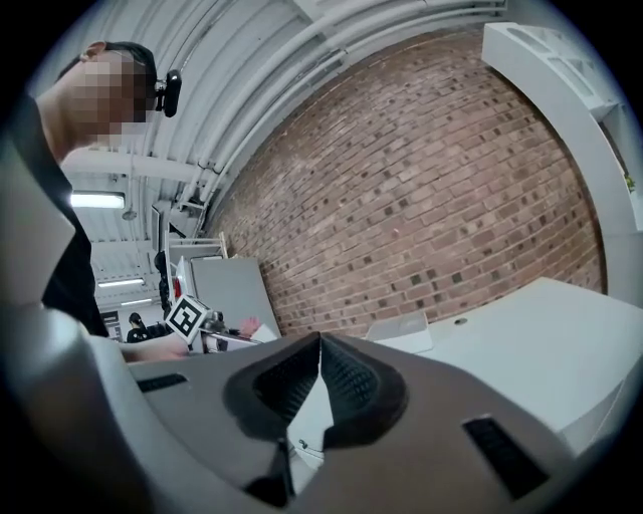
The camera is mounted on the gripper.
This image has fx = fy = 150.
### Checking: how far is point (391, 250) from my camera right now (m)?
Roughly 0.693 meters

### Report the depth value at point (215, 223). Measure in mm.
Roughly 1783 millimeters

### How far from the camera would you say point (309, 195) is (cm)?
Roughly 93.0 centimeters

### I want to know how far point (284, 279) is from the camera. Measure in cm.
Roughly 107.9 centimeters

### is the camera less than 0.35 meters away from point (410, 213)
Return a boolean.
False

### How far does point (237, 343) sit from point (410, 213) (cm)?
Roughly 77.7 centimeters

